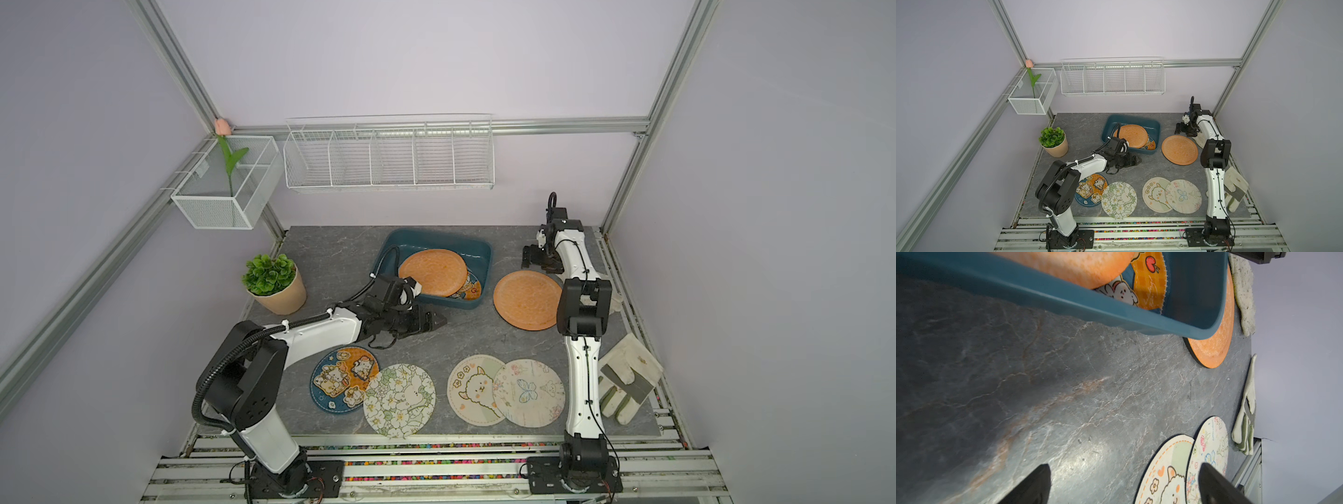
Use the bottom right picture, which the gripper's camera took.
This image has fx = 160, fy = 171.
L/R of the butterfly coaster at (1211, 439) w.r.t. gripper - right
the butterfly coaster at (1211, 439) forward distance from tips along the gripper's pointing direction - 16.8 centimetres
